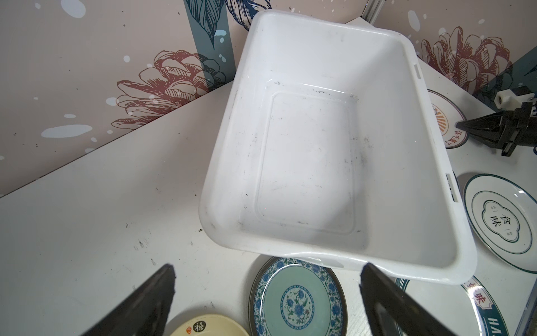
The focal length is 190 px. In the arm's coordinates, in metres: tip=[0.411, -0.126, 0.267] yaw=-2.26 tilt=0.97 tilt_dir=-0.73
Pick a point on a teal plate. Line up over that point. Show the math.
Teal plate: at (297, 303)
Going straight down, the gripper lands at: (257, 275)
Offset right in the picture: about 0.065 m
Offset up in the picture: about -0.037 m
Picture right, in the arm's axes = (cos(yaw), sin(yaw)) = (cos(-2.26), sin(-2.26)) = (-0.636, -0.772)
Picture up, in the arm's axes = (-sin(yaw), cos(yaw)) = (0.772, -0.636)
Move = offset right * picture right + offset up * picture up = 0.065 * (-0.636, -0.772) + (-0.037) * (0.772, -0.636) = (-0.070, -0.027) m
New position = tip + move = (0.411, -0.126) + (-0.070, -0.027) = (0.341, -0.153) m
Distance to move = sqrt((-0.070)^2 + (-0.027)^2) = 0.075 m
Lined up to begin with (within 0.02 m)? 0.075 >= 0.02, so no
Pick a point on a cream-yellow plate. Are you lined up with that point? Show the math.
Cream-yellow plate: at (211, 324)
Going straight down, the gripper lands at: (257, 275)
Offset right in the picture: about -0.065 m
Offset up in the picture: about -0.059 m
Picture right, in the arm's axes = (cos(yaw), sin(yaw)) = (cos(-2.26), sin(-2.26)) = (-0.636, -0.772)
Picture up, in the arm's axes = (-sin(yaw), cos(yaw)) = (0.772, -0.636)
Move = offset right * picture right + offset up * picture up = -0.065 * (-0.636, -0.772) + (-0.059) * (0.772, -0.636) = (-0.004, 0.088) m
New position = tip + move = (0.411, -0.126) + (-0.004, 0.088) = (0.407, -0.038) m
Distance to move = sqrt((-0.004)^2 + 0.088^2) = 0.088 m
Lined up (within 0.02 m)? 0.088 >= 0.02, so no
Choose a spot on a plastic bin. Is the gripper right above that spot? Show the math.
Plastic bin: at (331, 184)
Going straight down, the gripper lands at: (257, 275)
Offset right in the picture: about 0.149 m
Offset up in the picture: about 0.151 m
Picture right, in the arm's axes = (cos(yaw), sin(yaw)) = (cos(-2.26), sin(-2.26)) = (-0.636, -0.772)
Picture up, in the arm's axes = (-sin(yaw), cos(yaw)) = (0.772, -0.636)
Move = offset right * picture right + offset up * picture up = 0.149 * (-0.636, -0.772) + 0.151 * (0.772, -0.636) = (0.022, -0.211) m
New position = tip + move = (0.411, -0.126) + (0.022, -0.211) = (0.433, -0.337) m
Distance to move = sqrt(0.022^2 + (-0.211)^2) = 0.212 m
Lined up (within 0.02 m)? 0.212 >= 0.02, so no
